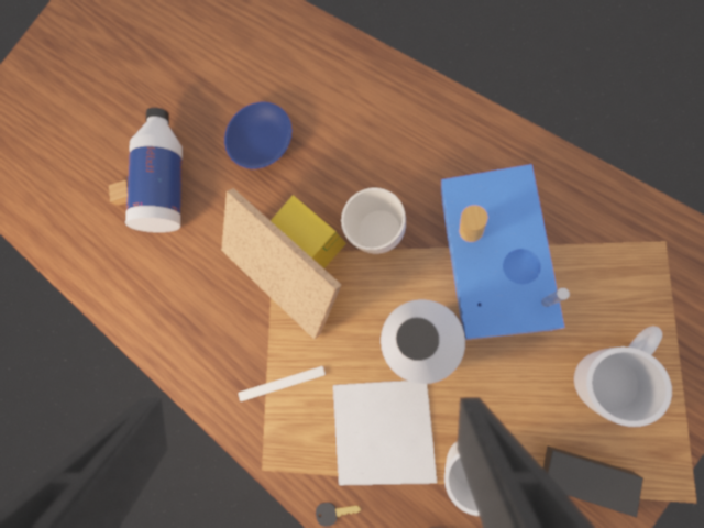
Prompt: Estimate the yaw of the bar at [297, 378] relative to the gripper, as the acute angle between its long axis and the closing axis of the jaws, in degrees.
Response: 17 deg

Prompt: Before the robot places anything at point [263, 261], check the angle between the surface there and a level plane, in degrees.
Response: 50 deg

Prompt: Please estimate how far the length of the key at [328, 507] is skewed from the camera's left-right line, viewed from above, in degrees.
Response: 11 deg

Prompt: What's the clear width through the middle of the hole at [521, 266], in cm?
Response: 3.7 cm

